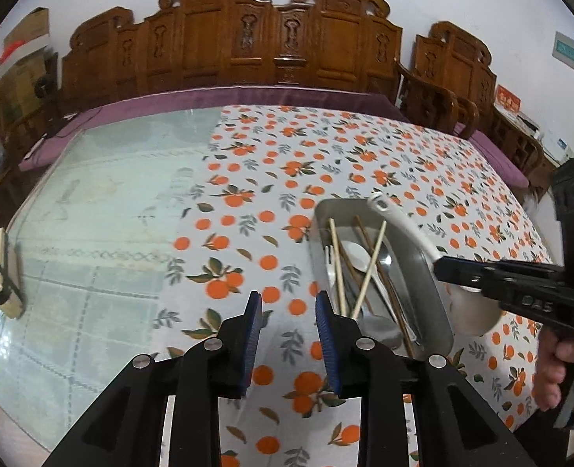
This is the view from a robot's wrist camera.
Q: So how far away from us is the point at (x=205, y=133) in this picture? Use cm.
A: ~47.9 cm
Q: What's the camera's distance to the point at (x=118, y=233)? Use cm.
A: ~30.3 cm
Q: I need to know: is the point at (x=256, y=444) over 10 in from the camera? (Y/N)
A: N
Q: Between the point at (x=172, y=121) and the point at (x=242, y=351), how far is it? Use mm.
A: ~620 mm
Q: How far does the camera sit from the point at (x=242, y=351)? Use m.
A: ~0.083 m
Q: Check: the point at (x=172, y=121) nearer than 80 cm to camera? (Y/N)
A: Y
